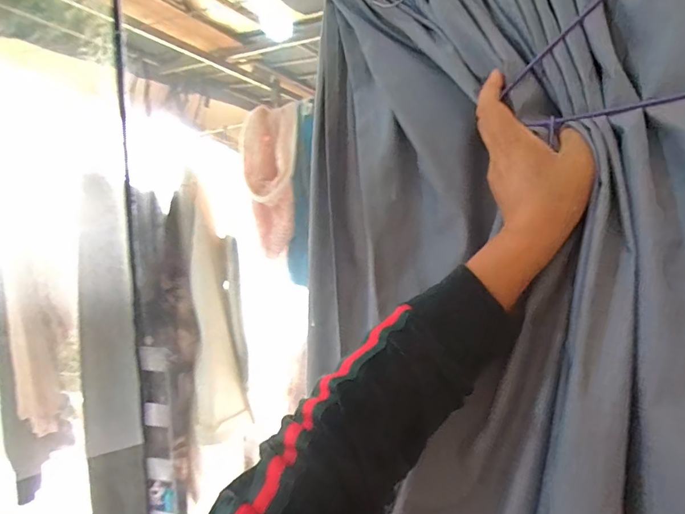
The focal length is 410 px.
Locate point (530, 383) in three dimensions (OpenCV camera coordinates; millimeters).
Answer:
(163, 109, 360)

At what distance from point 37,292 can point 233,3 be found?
1.595m

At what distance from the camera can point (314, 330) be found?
0.528 m

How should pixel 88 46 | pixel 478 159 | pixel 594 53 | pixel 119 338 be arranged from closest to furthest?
pixel 594 53
pixel 478 159
pixel 88 46
pixel 119 338

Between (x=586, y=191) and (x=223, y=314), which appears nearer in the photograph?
(x=586, y=191)

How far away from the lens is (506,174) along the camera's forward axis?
1.176 feet

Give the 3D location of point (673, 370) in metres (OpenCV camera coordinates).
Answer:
(0.242, 0.083, 0.303)

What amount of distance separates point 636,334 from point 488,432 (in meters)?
0.142

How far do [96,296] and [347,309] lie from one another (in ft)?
1.964

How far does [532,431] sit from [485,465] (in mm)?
54

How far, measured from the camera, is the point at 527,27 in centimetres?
36.7

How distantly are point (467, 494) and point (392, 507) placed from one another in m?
0.068

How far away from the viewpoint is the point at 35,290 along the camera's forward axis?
1082mm

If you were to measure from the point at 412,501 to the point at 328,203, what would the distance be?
1.043 feet

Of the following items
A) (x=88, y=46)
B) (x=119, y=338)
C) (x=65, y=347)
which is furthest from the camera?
(x=65, y=347)

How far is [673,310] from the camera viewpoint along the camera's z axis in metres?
0.306

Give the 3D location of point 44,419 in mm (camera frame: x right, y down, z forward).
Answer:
(-782, 427, 1088)

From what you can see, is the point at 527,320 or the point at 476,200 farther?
the point at 476,200

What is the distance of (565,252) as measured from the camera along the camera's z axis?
1.152 ft

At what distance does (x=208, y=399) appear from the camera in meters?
0.741

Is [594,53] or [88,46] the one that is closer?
[594,53]

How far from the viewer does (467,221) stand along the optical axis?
429 mm

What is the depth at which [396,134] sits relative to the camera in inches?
17.31
